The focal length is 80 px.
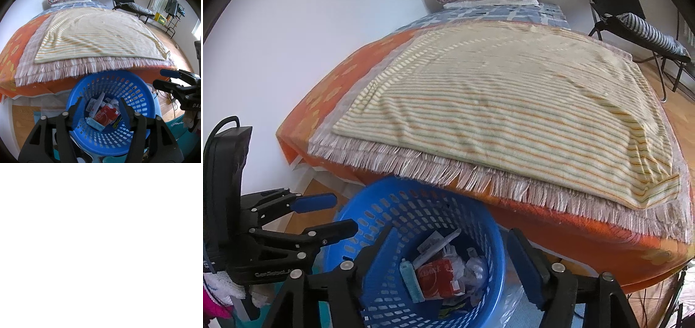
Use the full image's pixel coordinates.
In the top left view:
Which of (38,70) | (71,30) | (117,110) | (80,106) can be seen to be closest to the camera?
(80,106)

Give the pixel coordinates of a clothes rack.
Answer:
[170,21]

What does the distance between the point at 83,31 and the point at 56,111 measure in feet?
1.384

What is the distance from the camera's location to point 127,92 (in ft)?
0.983

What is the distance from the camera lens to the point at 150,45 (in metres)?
0.245

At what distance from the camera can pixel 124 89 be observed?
0.309m

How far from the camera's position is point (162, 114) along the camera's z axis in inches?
17.29

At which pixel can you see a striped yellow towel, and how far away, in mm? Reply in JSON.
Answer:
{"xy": [95, 36], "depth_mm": 199}

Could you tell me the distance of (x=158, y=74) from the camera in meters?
0.271

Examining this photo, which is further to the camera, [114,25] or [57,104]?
[57,104]

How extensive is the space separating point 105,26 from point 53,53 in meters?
0.201

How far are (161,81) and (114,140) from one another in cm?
24.4

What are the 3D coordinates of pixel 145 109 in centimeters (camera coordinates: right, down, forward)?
(15.3, 10.2, 21.7)

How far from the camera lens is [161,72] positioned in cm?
15.5

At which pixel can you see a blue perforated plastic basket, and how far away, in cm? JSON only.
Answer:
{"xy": [137, 87], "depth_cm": 24.7}

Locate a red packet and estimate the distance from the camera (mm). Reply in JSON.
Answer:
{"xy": [104, 116], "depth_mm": 333}

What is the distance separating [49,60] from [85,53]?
3.25 inches

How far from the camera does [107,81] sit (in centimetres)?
28.2

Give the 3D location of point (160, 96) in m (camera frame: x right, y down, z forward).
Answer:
(0.507, 0.146, 0.505)

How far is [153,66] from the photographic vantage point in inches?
7.87

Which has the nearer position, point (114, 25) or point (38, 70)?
point (38, 70)

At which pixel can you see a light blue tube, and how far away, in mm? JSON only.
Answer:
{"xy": [95, 123], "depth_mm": 331}
